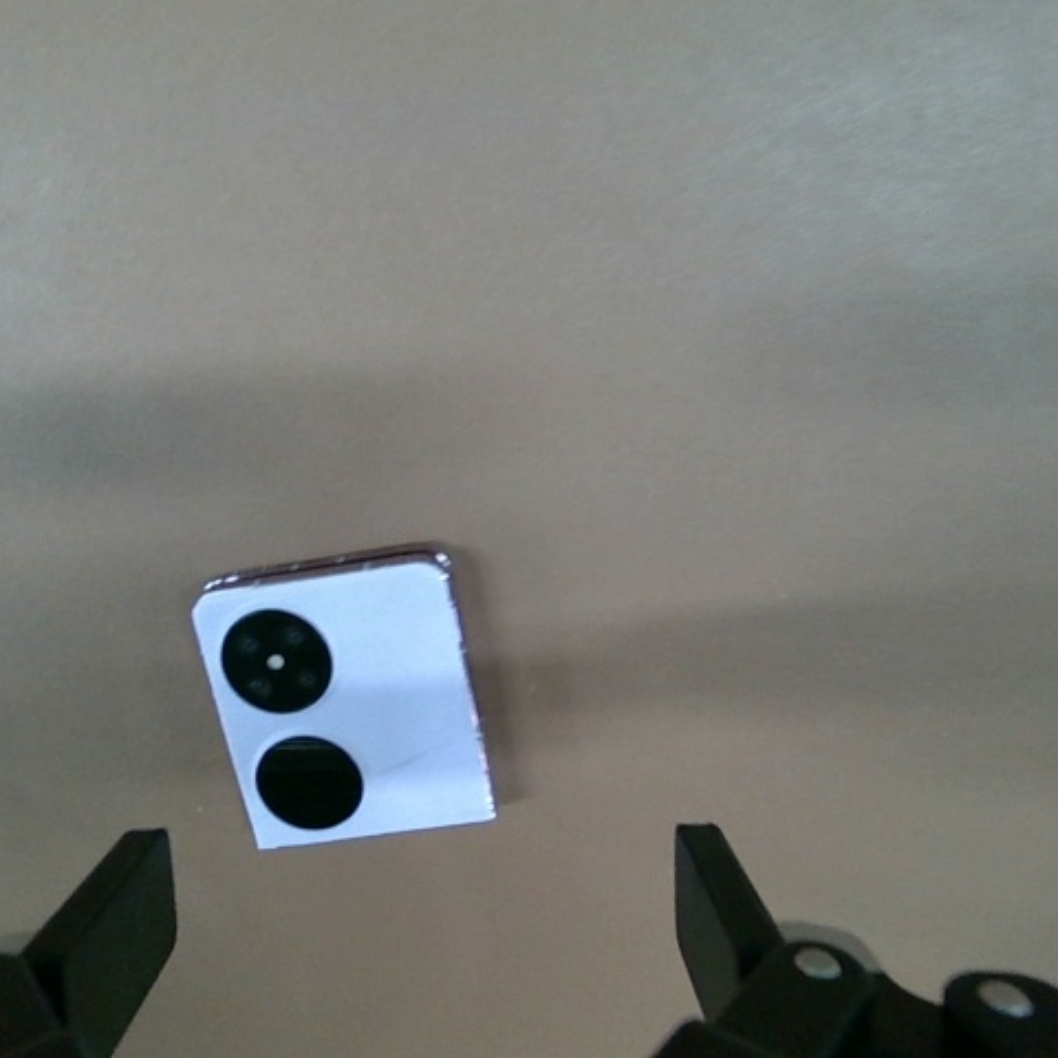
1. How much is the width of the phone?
7.2 centimetres
